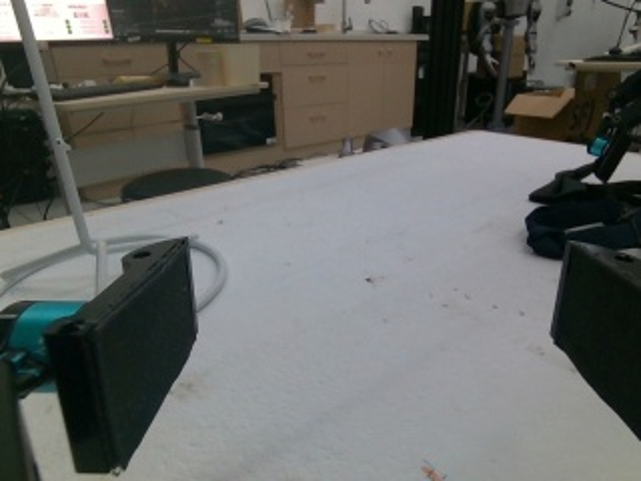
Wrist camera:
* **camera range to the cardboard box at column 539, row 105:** 2.17 metres
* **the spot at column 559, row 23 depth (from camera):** 4.14 metres
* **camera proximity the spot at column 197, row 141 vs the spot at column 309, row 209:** The spot at column 309, row 209
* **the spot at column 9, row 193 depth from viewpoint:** 2.34 metres
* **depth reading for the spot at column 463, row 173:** 0.49 metres
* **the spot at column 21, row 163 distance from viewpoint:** 2.33 metres
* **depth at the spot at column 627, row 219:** 0.30 metres
